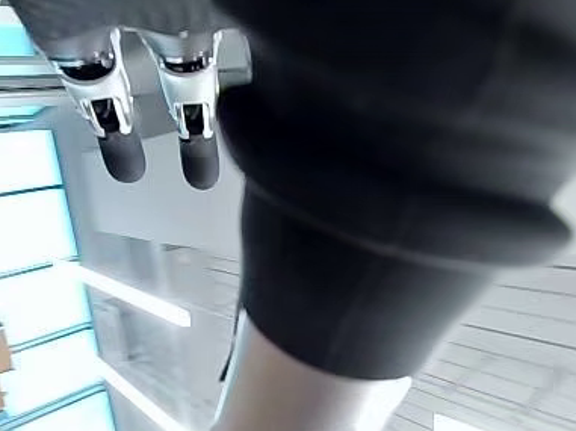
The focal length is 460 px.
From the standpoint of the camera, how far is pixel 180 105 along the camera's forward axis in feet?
0.505

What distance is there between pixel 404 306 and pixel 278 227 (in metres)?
0.020

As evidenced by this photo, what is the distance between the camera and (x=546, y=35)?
4.6 cm

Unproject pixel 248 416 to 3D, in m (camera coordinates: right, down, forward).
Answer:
(-0.006, 0.033, 0.072)

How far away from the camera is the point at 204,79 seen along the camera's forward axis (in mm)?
140

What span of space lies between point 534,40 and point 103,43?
92 mm

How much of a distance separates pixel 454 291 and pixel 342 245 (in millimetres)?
17

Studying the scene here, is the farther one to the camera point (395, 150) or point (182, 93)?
point (182, 93)

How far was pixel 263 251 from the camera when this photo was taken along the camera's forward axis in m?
0.065

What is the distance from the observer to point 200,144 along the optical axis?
18.6cm

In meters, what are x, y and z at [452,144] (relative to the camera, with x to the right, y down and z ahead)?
(0.017, -0.007, 0.052)

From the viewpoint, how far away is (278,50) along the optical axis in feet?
0.171

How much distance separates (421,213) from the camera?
0.055m

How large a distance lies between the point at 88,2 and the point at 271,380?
0.210ft

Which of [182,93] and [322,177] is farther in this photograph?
[182,93]

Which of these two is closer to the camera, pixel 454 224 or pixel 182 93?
pixel 454 224

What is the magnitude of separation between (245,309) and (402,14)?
0.046 metres

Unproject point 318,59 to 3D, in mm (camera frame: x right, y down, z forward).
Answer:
(3, -16, 50)

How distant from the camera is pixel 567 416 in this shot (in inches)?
80.40

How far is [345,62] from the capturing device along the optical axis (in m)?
0.049
